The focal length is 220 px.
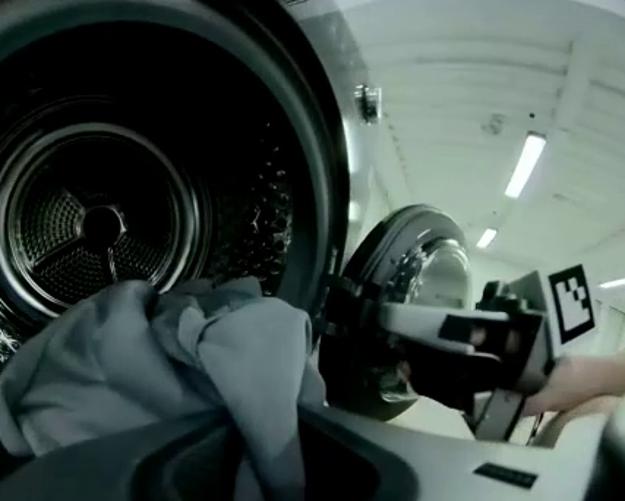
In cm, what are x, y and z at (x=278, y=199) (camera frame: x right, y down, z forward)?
(-6.8, -10.7, 46.2)

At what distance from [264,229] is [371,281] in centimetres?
28.1

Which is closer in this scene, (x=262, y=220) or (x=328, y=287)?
(x=328, y=287)

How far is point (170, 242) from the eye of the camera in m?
0.540

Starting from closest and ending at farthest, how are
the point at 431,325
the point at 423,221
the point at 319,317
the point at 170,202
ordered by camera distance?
the point at 431,325 < the point at 319,317 < the point at 423,221 < the point at 170,202

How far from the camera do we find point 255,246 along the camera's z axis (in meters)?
0.513

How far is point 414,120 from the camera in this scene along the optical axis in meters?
2.511

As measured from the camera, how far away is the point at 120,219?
0.414 m

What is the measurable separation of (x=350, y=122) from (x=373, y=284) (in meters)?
0.214

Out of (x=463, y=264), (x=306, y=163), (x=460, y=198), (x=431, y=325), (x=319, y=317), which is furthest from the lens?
(x=460, y=198)

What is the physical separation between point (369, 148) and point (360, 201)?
3.45 inches

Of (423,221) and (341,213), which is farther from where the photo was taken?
(423,221)

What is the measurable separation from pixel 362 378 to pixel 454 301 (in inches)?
10.88

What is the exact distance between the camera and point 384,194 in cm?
388.5

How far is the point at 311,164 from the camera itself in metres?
0.249

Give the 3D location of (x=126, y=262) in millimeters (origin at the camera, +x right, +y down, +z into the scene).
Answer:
(-460, 12, 434)

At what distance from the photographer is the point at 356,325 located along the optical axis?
0.997 ft

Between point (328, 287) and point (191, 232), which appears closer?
point (328, 287)

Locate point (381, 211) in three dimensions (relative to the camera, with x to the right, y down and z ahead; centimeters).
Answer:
(118.3, -67.9, 389.5)

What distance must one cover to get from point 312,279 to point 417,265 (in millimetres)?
173

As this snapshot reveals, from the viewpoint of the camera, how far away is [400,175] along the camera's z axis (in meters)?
3.691

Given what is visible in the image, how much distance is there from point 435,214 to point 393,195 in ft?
13.064

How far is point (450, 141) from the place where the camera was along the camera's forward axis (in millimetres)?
2596
